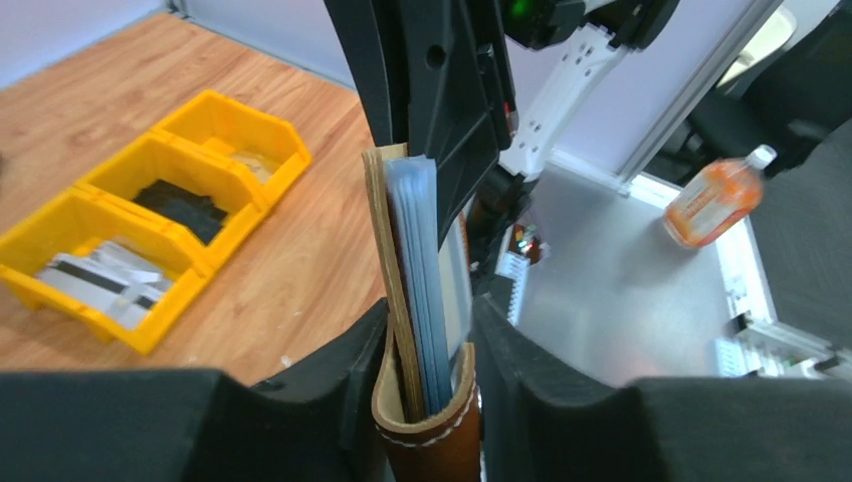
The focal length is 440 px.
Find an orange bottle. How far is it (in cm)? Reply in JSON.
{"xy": [719, 196], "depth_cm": 73.7}
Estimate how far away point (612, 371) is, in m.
0.619
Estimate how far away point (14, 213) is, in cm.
53.4
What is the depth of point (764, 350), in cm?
71.8
